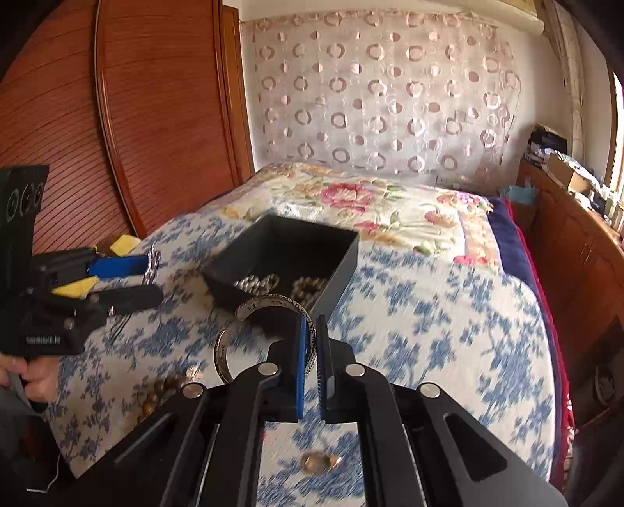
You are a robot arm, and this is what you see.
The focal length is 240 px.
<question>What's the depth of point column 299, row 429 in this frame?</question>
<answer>0.159 meters.</answer>
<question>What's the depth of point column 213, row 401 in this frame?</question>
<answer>0.068 meters.</answer>
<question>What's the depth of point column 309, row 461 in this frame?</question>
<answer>0.137 meters.</answer>
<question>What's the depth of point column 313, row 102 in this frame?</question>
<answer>1.719 meters.</answer>
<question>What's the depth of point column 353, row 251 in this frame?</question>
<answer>0.255 meters.</answer>
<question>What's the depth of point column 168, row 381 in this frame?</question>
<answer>0.185 meters.</answer>
